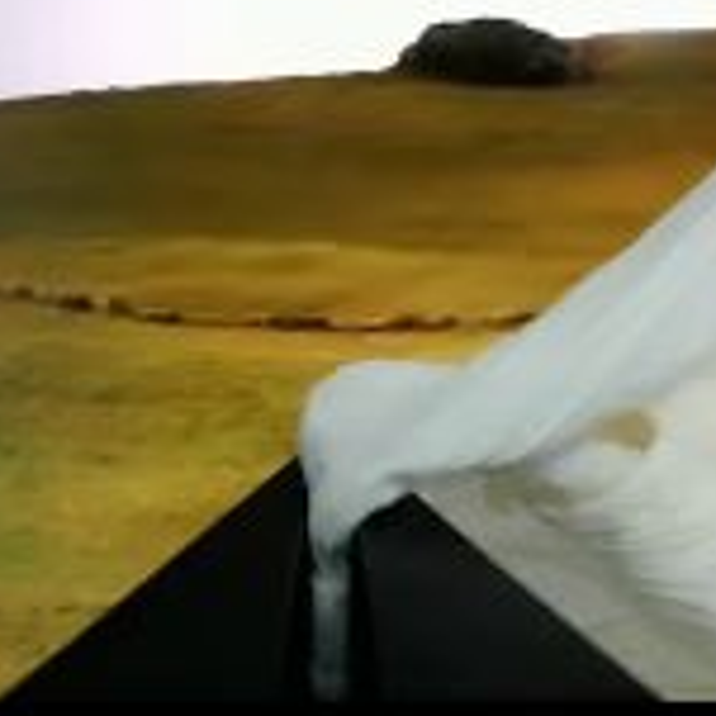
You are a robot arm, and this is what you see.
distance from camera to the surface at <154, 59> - 0.300 metres
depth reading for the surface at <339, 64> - 0.287 metres
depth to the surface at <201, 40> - 0.298 metres
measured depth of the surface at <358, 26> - 0.287 metres
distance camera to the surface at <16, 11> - 0.308 metres
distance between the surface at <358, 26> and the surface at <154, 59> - 0.056 metres
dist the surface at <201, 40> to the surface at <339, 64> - 0.039 metres
